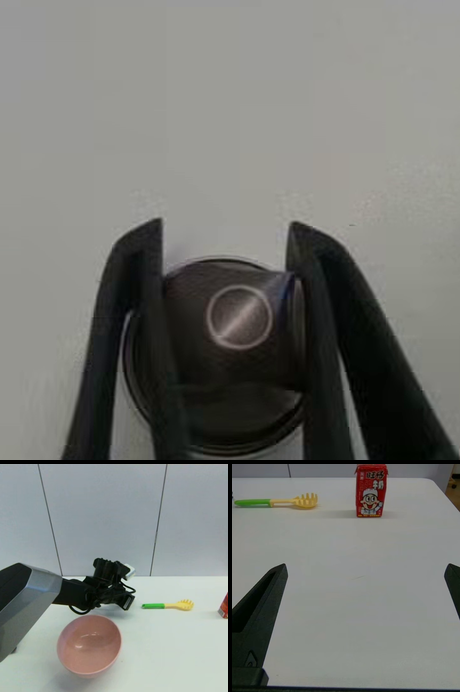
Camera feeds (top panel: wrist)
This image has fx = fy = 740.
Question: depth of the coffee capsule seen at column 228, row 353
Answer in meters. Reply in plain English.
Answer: The camera is separated from the coffee capsule seen at column 228, row 353 by 0.106 m.

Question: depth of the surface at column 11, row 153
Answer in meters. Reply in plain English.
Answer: The camera is separated from the surface at column 11, row 153 by 0.152 m.

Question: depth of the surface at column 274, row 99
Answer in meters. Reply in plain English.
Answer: The camera is separated from the surface at column 274, row 99 by 0.155 m.

